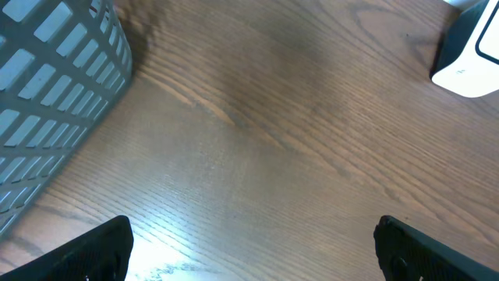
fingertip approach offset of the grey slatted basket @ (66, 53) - 0.111 meters
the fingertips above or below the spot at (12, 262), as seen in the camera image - above
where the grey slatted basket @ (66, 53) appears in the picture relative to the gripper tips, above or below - above
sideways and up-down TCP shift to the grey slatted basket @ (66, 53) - 0.127 meters to the left, 0.051 meters up
